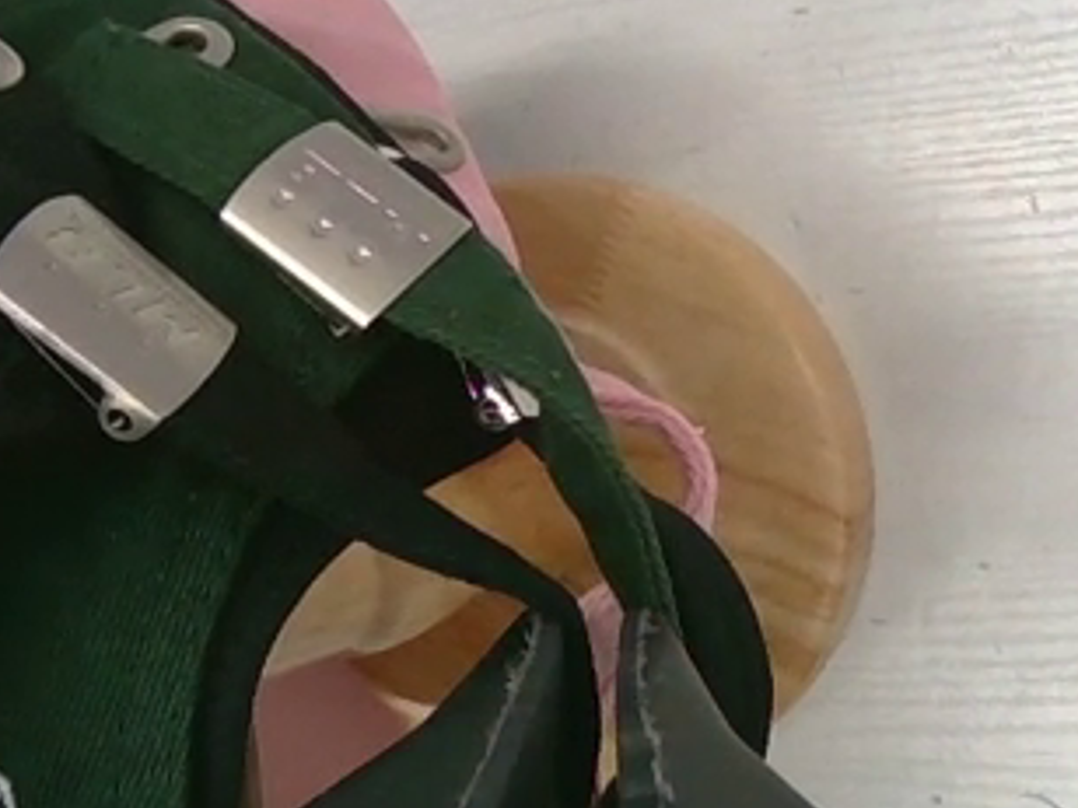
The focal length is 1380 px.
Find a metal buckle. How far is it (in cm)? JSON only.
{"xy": [99, 306], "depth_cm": 13.6}
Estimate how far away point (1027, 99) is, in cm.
29.5
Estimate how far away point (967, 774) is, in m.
0.323
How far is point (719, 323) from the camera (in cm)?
31.0
